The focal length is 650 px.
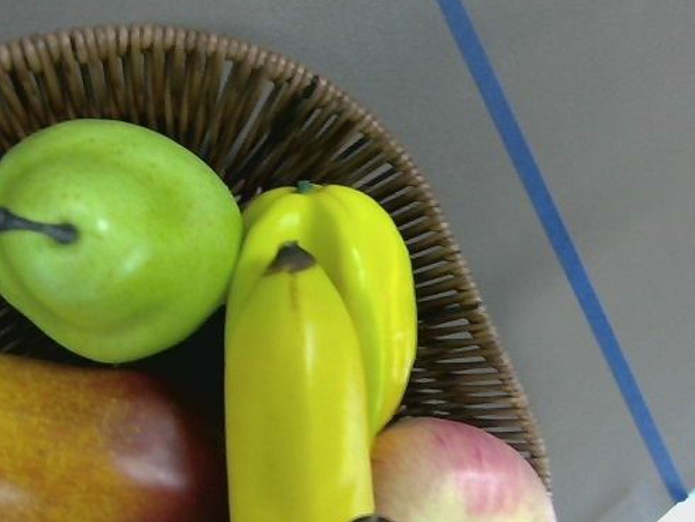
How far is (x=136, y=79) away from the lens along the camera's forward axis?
0.201 metres

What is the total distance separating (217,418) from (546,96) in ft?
0.659

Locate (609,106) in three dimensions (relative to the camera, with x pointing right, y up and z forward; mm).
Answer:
(121, 72, 312)

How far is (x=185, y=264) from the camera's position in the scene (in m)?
0.168

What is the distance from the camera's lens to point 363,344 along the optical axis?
193 millimetres

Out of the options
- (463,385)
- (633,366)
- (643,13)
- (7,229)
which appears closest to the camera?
(7,229)

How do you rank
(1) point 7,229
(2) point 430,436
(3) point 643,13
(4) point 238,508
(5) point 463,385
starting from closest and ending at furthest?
(1) point 7,229, (4) point 238,508, (2) point 430,436, (5) point 463,385, (3) point 643,13

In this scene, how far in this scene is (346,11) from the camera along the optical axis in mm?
256

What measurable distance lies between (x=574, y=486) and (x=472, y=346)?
13.2 cm

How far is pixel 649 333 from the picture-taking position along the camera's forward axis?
1.123 ft

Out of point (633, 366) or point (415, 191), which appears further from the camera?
point (633, 366)

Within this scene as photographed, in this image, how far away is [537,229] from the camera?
30.6 cm

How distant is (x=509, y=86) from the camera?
28.9 cm

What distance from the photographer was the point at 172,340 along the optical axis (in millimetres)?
182

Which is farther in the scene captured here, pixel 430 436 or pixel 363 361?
pixel 430 436

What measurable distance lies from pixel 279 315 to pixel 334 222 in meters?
0.039

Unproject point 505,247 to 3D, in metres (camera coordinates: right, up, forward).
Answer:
(0.071, 0.006, 0.300)

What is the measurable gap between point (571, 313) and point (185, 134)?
0.665 ft

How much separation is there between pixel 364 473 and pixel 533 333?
0.164m

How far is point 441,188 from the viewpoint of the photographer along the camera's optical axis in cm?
28.3

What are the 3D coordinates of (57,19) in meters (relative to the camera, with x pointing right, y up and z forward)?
(-0.099, 0.082, 0.217)

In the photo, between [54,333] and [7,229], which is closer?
[7,229]
